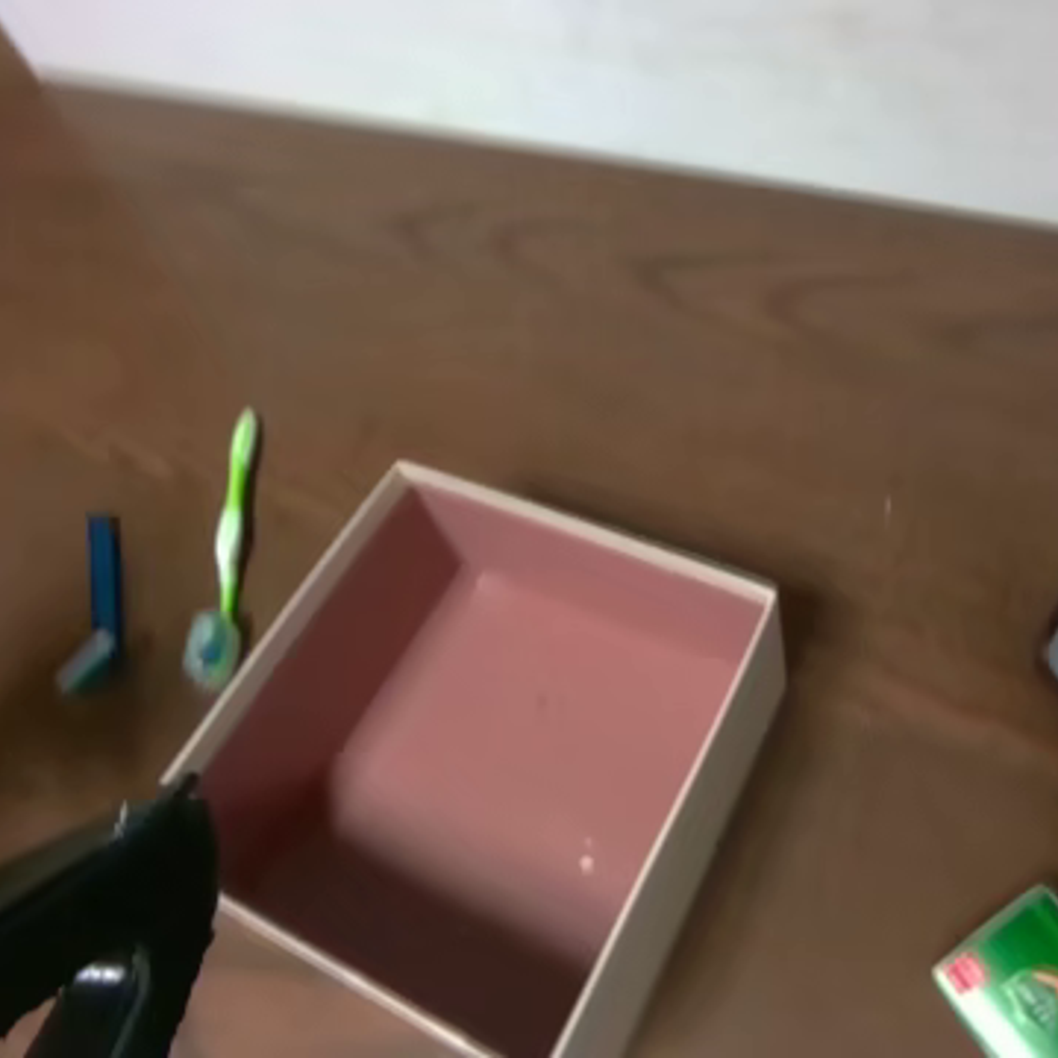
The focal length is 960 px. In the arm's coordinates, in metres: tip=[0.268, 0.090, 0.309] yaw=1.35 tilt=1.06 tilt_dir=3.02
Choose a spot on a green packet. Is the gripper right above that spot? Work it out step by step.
Green packet: at (1047, 977)
Going straight down, the gripper lands: below the picture
Error right in the picture ≈ 0.087 m
Error up in the picture ≈ 0.042 m
Picture right, in the arm's axes = (cos(yaw), sin(yaw)) = (cos(1.35), sin(1.35)) = (0.219, 0.976)
Picture up, in the arm's axes = (-sin(yaw), cos(yaw)) = (-0.976, 0.219)
Move = error right × picture right + error up × picture up = 0.087 × (0.219, 0.976) + 0.042 × (-0.976, 0.219) = (-0.022, 0.094) m
Target = tip + move = (0.268, 0.090) + (-0.022, 0.094) = (0.246, 0.184) m
Distance to move = √((-0.022)² + 0.094²) = 0.097 m
Lined up (within 0.02 m)? 0.097 ≥ 0.02, so no
